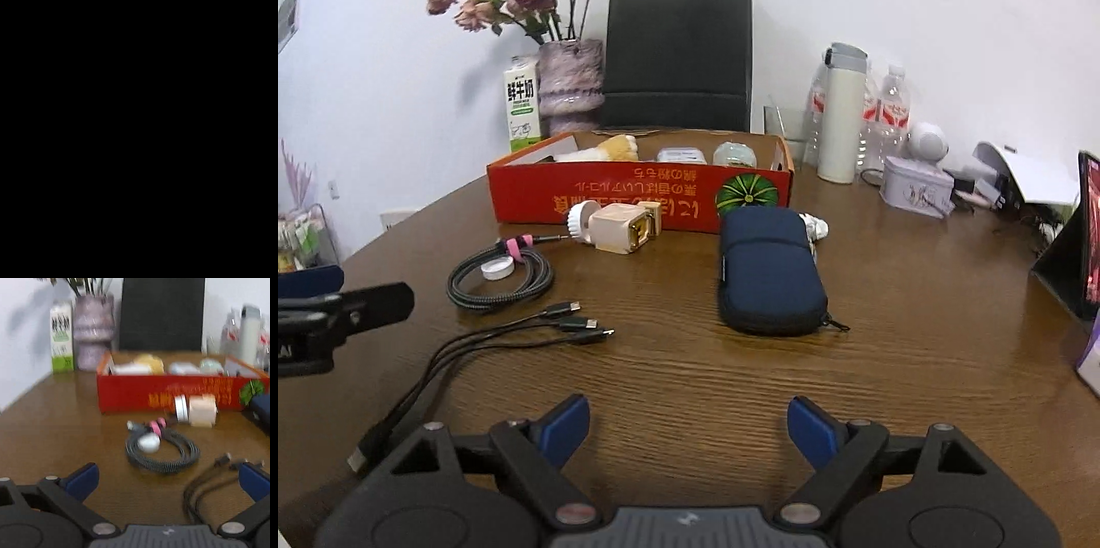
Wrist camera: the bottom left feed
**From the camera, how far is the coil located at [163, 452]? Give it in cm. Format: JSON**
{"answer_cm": 27.8}

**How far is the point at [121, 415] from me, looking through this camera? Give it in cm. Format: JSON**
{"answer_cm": 37.6}

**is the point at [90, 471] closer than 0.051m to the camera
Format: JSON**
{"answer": false}

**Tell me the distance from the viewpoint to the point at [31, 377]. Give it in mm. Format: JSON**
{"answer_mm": 805}

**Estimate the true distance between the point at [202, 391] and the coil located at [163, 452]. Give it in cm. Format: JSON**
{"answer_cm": 14.8}

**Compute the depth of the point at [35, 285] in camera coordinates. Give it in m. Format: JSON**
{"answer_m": 0.661}

